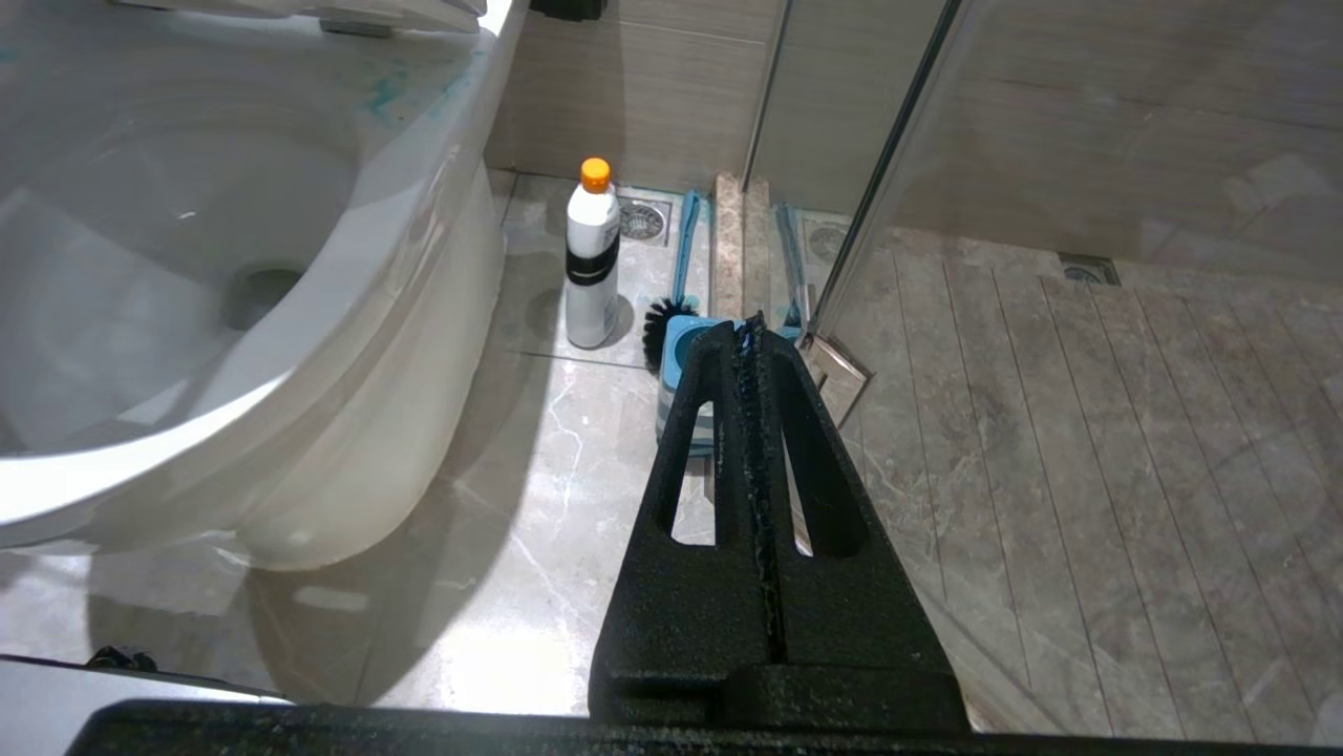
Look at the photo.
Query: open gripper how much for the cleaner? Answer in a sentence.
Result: In reality, the cleaner is 6.3 cm wide.
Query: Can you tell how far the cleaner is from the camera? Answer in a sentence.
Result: The distance from the camera to the cleaner is 79.5 cm.
